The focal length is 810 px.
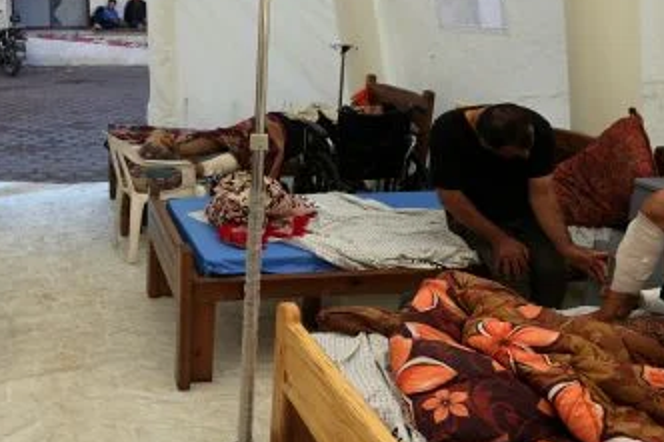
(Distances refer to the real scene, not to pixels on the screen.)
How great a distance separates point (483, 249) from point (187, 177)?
1842 mm

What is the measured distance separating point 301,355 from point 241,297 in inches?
31.9

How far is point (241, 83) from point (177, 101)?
1.68 feet

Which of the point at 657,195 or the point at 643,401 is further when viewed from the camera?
the point at 657,195

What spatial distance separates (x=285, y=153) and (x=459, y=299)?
255 cm

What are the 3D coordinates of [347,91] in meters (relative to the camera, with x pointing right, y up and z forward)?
(0.08, 1.00, 6.35)

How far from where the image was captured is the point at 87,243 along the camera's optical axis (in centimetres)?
456

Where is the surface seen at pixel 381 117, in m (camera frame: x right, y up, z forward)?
(0.27, 0.65, 5.19)

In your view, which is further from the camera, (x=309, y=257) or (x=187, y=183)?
(x=187, y=183)

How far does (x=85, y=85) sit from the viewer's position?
1039cm

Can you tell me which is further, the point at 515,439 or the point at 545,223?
the point at 545,223

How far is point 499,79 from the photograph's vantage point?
4.88 metres

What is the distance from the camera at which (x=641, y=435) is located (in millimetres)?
1894

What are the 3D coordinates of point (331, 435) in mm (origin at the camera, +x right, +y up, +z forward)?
(-13, -531, 2054)

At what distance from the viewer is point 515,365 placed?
2057 mm

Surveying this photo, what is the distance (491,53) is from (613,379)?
3150 millimetres

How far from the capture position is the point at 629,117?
375 cm

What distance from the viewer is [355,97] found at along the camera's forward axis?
237 inches

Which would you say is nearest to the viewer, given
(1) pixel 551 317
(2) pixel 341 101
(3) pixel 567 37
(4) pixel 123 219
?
(1) pixel 551 317

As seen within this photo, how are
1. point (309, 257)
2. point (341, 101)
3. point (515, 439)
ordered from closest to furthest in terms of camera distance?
point (515, 439)
point (309, 257)
point (341, 101)

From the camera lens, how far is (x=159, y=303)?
3.80 meters

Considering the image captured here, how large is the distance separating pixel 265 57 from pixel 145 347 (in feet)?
5.83

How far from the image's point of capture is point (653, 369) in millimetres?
2271
